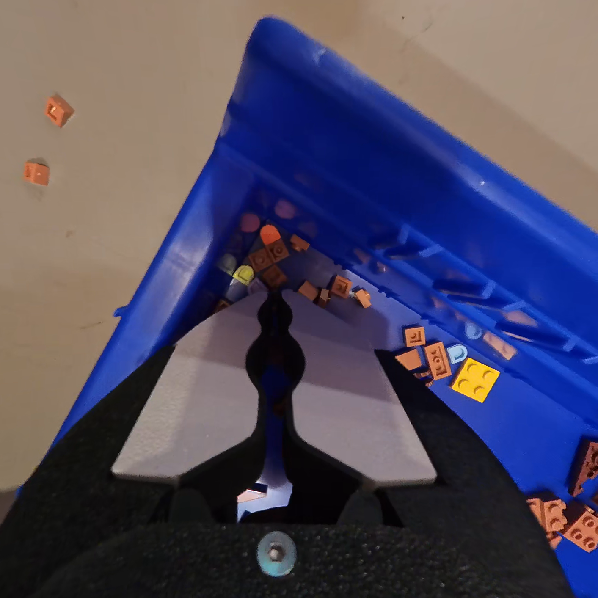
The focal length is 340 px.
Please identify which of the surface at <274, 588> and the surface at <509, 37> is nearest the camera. The surface at <274, 588>
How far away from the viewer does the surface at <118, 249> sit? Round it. Approximately 6 inches
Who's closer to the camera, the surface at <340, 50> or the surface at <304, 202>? The surface at <304, 202>
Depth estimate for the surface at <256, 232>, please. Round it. Approximately 6 inches
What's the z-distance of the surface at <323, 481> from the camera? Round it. Approximately 3 inches
